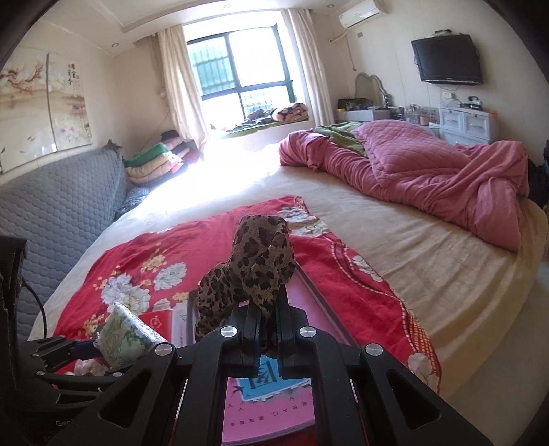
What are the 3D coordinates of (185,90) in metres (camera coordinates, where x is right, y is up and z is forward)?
(-1.099, 1.868, 2.100)

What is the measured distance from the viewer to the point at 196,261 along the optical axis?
0.546 m

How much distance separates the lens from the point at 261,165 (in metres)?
1.344

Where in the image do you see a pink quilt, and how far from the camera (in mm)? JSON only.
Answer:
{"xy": [428, 171], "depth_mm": 523}

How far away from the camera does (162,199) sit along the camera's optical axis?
1255 millimetres

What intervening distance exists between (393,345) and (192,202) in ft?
3.296

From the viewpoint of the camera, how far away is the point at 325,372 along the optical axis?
5.6 centimetres

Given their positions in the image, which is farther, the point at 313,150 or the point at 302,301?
the point at 313,150

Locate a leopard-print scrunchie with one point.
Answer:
[254,271]

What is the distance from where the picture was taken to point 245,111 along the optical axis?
3.214m

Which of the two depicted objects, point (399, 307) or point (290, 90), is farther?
point (290, 90)

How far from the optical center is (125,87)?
74.82 inches

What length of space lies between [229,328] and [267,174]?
1.105 metres

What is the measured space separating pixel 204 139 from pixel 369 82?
8.650 ft

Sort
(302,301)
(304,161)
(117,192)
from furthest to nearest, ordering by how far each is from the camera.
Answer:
(117,192), (304,161), (302,301)

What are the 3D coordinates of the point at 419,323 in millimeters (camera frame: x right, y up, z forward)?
(228, -134, 244)

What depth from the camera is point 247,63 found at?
278.6 centimetres

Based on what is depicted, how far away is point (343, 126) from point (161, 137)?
2.343m

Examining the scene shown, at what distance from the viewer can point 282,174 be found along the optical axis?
106.3cm
